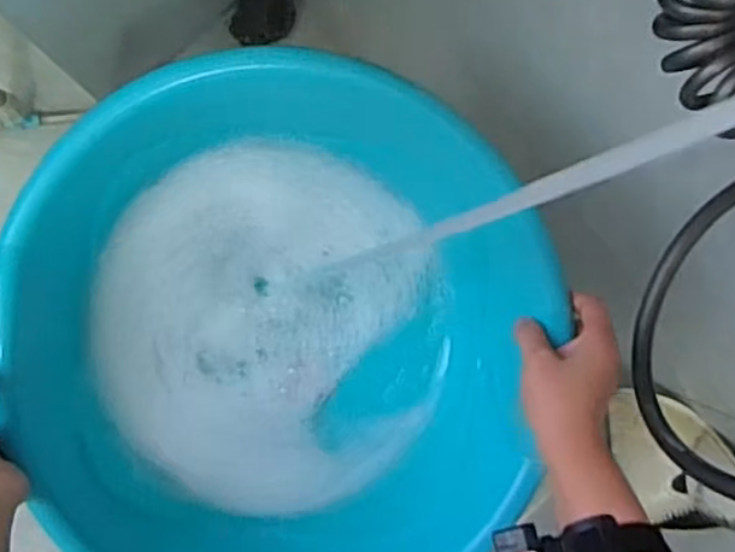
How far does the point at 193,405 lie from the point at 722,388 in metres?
0.65

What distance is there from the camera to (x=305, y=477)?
769 millimetres

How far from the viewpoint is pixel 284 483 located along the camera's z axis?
76.2 cm

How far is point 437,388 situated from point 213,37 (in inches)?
26.36

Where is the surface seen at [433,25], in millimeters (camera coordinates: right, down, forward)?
(70, -271, 858)

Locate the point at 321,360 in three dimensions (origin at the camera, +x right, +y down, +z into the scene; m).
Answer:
(-0.047, 0.085, 0.772)

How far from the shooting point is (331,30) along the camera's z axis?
1.14 m

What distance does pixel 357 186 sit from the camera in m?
0.74

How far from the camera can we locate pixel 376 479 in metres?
0.77

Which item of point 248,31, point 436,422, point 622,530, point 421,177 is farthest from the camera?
point 248,31

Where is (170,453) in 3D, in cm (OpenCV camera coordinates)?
(-18.9, 17.1, 72.8)

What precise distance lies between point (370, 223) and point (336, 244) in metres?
0.04

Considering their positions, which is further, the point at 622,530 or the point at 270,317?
the point at 270,317

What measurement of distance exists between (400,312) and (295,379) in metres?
0.12

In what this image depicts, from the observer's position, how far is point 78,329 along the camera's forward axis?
0.67m

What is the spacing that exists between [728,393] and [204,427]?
641 mm

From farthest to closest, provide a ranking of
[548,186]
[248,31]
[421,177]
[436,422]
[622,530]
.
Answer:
[248,31]
[436,422]
[421,177]
[622,530]
[548,186]

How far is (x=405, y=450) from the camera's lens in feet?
2.56

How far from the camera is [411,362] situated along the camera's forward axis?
0.78m

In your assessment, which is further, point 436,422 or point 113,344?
point 436,422

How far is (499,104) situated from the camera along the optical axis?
2.767 ft

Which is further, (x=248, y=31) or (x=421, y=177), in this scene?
(x=248, y=31)

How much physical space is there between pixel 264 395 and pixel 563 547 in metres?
0.34
